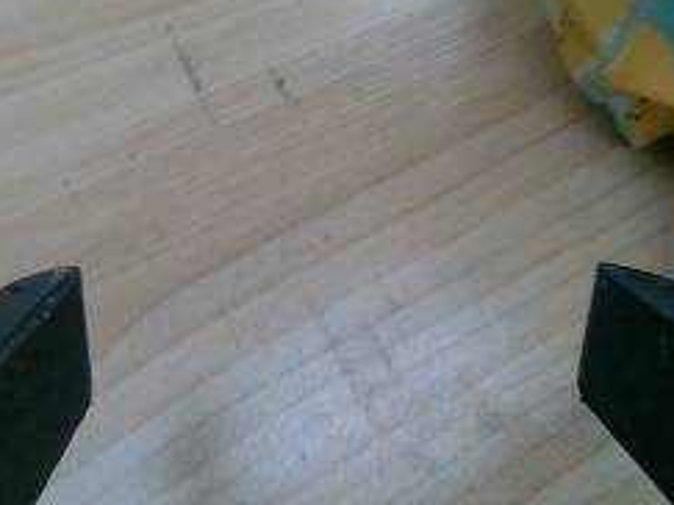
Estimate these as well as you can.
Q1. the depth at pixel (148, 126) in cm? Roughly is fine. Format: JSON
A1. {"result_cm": 16}

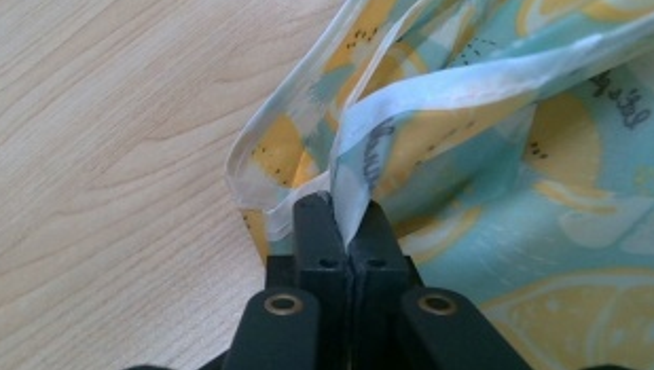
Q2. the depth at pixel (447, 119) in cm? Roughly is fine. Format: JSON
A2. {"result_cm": 9}

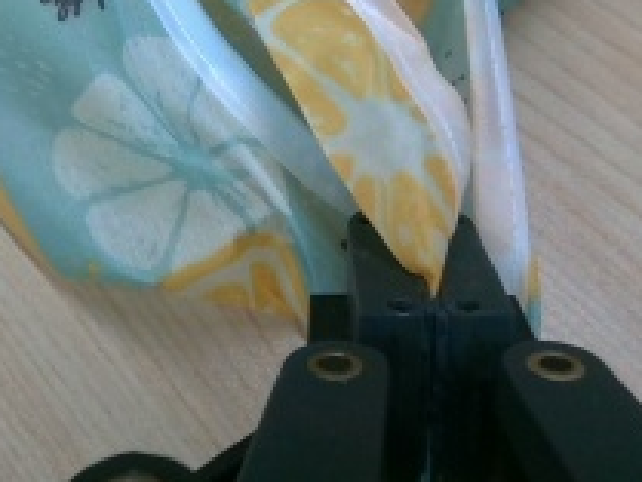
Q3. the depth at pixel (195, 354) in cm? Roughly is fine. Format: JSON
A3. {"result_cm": 11}

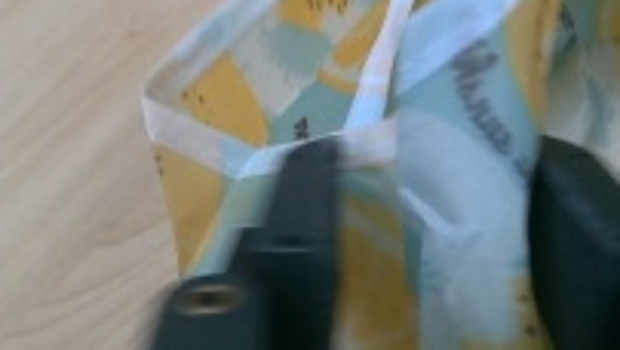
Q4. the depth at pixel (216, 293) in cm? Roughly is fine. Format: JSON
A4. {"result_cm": 7}

